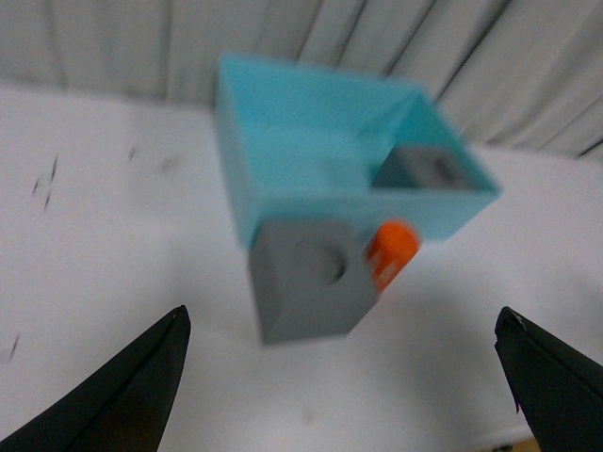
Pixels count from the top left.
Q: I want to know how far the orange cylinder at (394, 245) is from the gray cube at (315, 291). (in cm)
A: 10.1
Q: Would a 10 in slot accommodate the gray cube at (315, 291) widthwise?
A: yes
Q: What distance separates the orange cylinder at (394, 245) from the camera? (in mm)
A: 367
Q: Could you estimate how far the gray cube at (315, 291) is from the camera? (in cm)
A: 31.6
